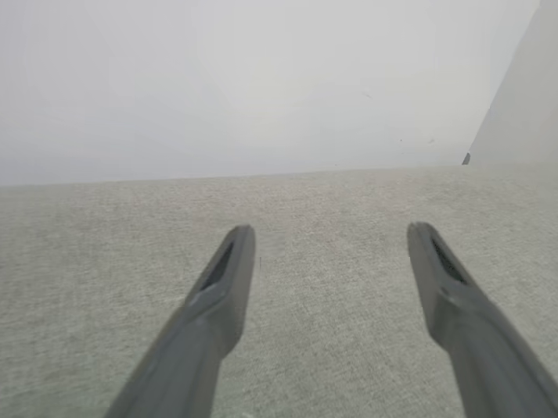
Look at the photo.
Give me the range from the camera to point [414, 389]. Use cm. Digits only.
16.4
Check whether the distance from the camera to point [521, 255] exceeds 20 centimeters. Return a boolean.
True
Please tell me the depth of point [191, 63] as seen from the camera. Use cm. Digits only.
38.8
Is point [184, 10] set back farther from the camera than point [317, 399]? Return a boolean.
True
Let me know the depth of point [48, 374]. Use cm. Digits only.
16.1
